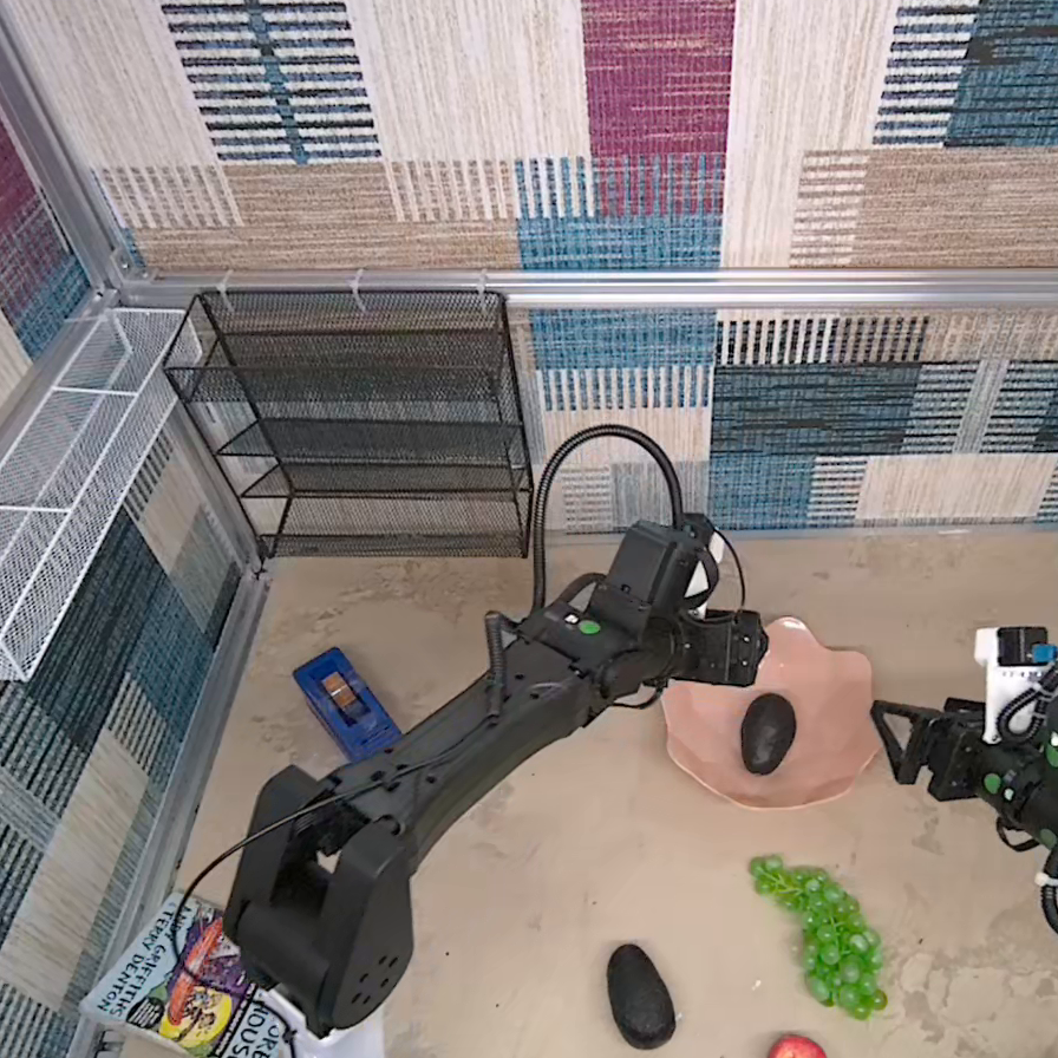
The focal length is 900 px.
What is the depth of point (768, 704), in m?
1.006
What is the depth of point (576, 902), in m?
0.910
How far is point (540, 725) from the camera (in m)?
0.589
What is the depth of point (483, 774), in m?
0.556
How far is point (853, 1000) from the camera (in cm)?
80.1
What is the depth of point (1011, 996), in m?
0.850
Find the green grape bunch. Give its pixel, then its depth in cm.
(844, 960), 82.9 cm
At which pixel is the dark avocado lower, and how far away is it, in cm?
(641, 1005), 79.7 cm
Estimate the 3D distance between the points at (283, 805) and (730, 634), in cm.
39.5
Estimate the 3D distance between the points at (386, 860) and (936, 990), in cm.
60.9
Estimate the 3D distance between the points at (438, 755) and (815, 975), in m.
0.488
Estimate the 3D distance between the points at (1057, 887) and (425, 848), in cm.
41.6
